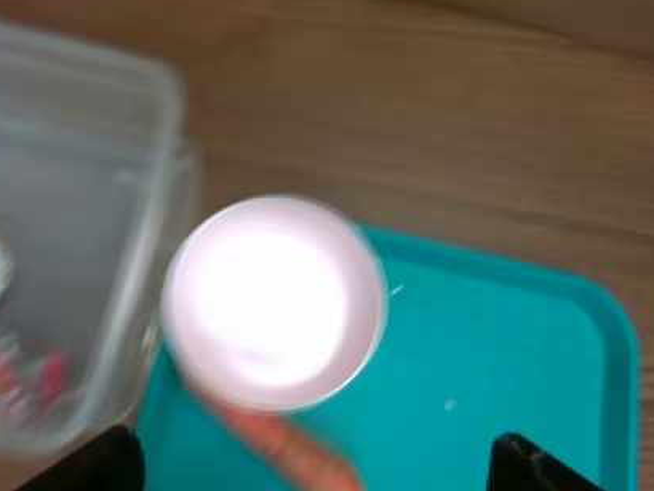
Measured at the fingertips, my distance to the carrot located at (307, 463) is 8.0 in.
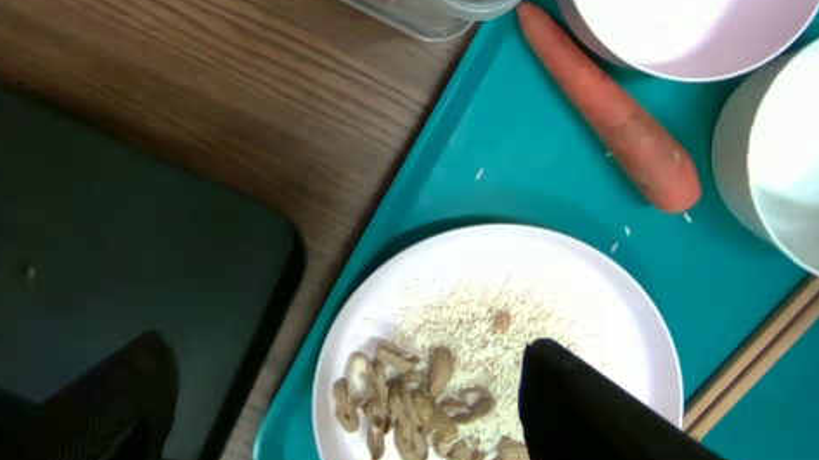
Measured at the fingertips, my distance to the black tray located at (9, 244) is 10.5 in.
